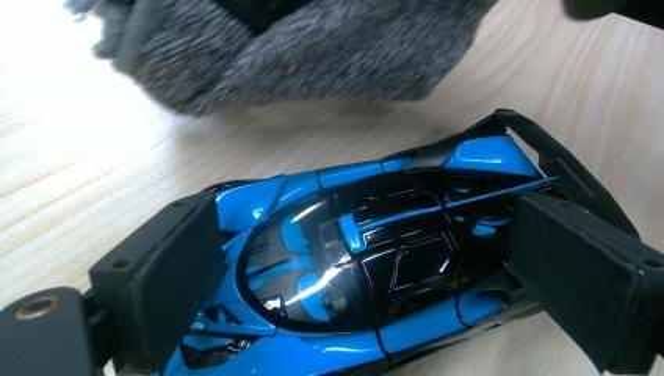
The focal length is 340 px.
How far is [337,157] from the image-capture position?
0.493 ft

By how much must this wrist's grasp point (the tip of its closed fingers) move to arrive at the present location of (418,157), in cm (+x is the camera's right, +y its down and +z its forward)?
(2.0, -1.8, 0.3)

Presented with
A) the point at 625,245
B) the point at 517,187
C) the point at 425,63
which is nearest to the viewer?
the point at 625,245

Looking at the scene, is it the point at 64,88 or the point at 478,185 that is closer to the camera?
the point at 478,185

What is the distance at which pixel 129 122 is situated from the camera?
15.1 cm

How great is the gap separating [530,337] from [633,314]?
6.4 centimetres

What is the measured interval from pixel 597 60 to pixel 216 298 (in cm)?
27.2

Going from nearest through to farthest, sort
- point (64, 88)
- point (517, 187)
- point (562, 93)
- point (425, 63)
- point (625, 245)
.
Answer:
point (625, 245) < point (517, 187) < point (425, 63) < point (64, 88) < point (562, 93)

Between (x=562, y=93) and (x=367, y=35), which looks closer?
(x=367, y=35)

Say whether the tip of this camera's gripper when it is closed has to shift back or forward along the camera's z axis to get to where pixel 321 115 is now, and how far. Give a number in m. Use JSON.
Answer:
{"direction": "forward", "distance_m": 0.053}

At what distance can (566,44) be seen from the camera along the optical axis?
232mm

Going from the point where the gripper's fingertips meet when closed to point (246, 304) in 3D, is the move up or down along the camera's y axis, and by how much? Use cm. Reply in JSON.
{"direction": "down", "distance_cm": 1.8}

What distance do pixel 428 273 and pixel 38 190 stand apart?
142 millimetres

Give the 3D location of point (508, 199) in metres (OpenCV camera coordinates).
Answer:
(0.051, 0.003, 0.098)

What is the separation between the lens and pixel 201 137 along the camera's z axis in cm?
15.0

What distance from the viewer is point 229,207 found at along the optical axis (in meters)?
0.091

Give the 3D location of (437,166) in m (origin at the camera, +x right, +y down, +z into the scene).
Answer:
(0.035, -0.007, 0.113)

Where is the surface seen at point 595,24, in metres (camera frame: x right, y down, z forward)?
(0.199, -0.124, 0.254)

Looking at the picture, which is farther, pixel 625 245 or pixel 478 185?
pixel 478 185

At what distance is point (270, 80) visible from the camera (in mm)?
116

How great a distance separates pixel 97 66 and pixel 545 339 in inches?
9.00

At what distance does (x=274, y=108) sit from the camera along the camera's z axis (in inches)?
6.51

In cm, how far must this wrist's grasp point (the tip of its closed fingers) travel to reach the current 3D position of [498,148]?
5.4

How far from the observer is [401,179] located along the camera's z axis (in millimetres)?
106

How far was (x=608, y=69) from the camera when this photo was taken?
21.7 cm

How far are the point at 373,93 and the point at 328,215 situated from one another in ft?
0.204

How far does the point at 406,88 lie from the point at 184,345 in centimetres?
11.0
